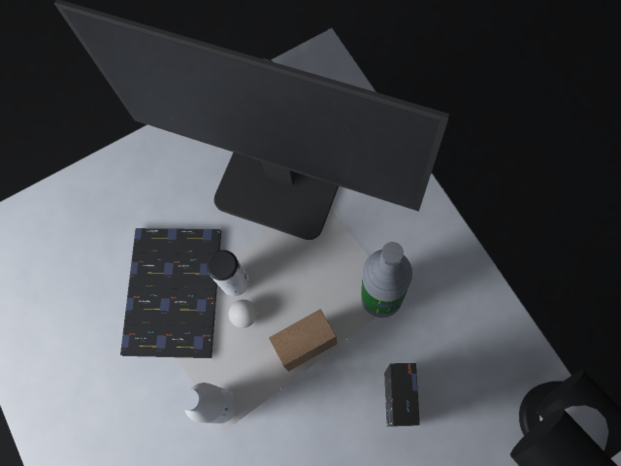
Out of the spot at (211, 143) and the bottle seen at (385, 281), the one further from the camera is the spot at (211, 143).
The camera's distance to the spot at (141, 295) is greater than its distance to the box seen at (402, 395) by 22.4 centimeters.
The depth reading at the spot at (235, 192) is 122.0 centimeters.
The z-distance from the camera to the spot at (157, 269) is 118.0 centimeters.
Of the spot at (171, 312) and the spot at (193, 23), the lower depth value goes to the spot at (171, 312).
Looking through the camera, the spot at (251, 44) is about 232.6 centimeters away.
